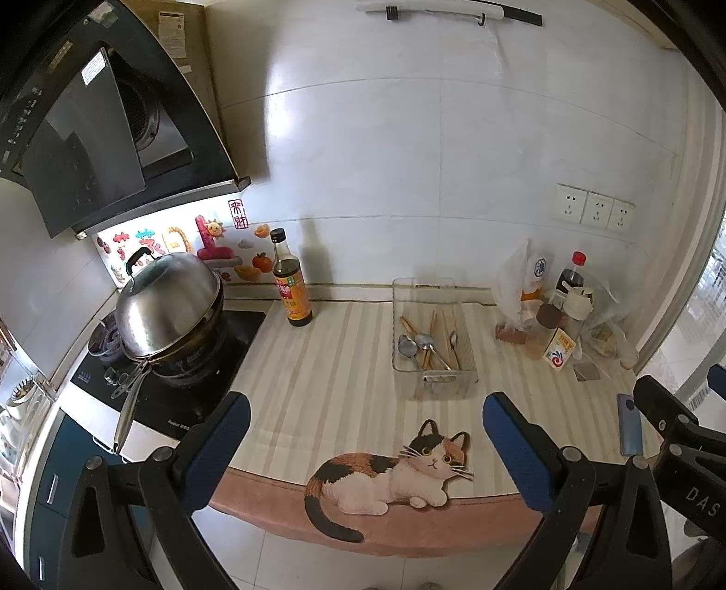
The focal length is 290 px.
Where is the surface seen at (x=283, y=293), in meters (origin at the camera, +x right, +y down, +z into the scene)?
(-0.180, -0.005, 0.628)

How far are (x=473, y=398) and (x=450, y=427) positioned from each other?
8.0 cm

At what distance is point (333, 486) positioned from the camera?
1.266ft

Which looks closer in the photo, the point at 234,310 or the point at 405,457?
the point at 405,457

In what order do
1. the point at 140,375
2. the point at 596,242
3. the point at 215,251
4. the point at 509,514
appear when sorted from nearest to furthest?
the point at 509,514, the point at 140,375, the point at 596,242, the point at 215,251

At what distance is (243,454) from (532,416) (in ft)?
1.82

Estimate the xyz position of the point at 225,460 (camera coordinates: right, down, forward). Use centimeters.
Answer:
(-5.2, 6.1, 8.4)

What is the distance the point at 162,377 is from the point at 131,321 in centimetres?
16.2

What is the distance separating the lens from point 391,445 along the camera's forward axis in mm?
441

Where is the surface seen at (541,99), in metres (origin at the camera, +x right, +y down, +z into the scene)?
(0.341, -0.387, 0.369)

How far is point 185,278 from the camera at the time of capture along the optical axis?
1.669 ft

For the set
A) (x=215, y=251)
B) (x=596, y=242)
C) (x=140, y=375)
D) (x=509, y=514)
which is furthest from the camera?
(x=215, y=251)

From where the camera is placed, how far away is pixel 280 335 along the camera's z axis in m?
0.67

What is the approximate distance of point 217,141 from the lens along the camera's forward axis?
413mm

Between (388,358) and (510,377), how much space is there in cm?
26.9

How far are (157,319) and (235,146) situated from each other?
399 millimetres

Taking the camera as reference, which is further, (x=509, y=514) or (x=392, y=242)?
(x=392, y=242)

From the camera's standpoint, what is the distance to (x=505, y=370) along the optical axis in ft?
1.76

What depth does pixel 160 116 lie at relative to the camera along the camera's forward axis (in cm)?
36.0

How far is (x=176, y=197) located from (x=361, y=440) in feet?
2.08

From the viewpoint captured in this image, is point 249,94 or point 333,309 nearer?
point 249,94

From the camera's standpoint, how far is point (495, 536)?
28.2cm

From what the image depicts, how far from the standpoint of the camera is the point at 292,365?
0.59m
